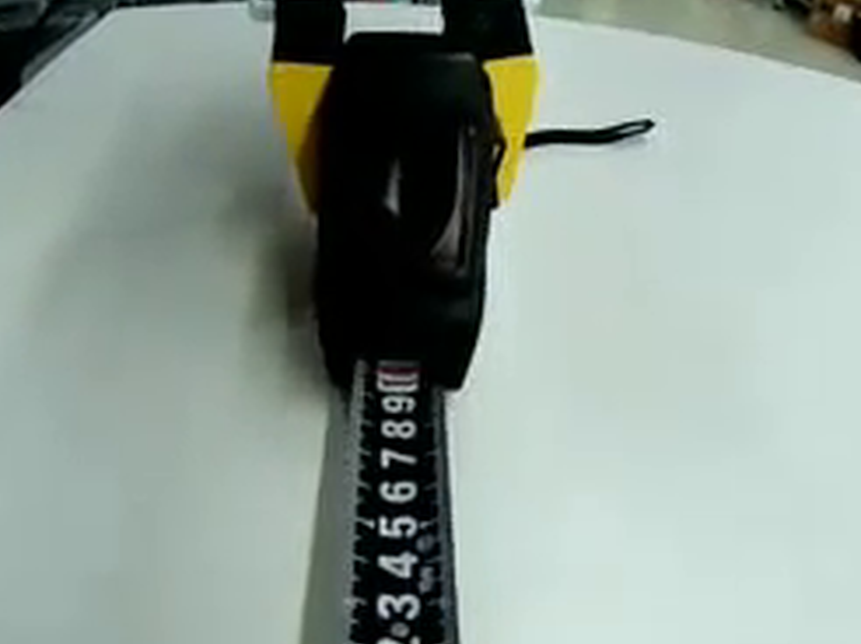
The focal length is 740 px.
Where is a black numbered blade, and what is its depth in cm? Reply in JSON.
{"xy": [404, 635], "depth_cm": 13.2}
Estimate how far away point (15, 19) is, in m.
1.51
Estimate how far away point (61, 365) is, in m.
0.21
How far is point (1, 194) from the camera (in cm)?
28.1
